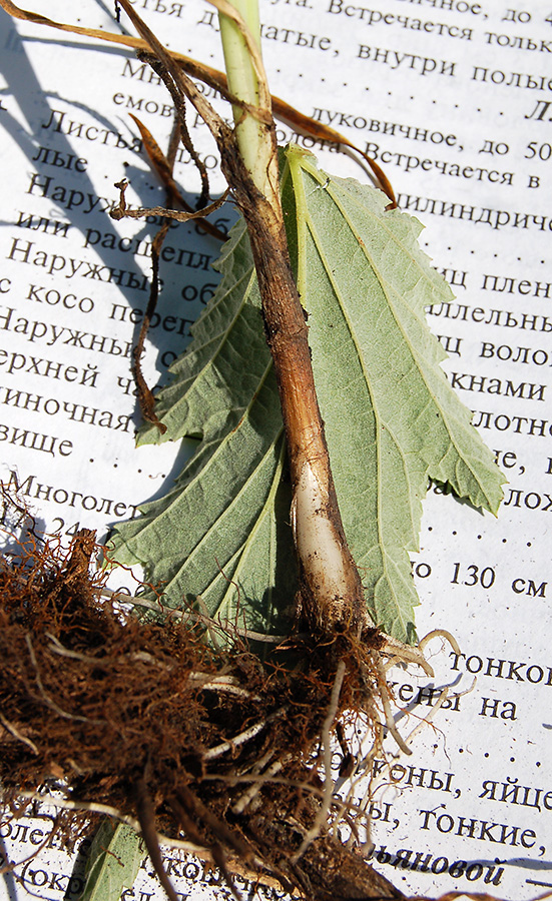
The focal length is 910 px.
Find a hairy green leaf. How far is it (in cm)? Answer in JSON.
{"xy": [353, 396], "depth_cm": 10.2}
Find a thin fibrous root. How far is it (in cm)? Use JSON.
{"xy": [327, 766], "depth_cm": 8.6}
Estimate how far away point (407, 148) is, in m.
0.117
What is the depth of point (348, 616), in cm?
9.5
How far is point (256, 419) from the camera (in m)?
0.102
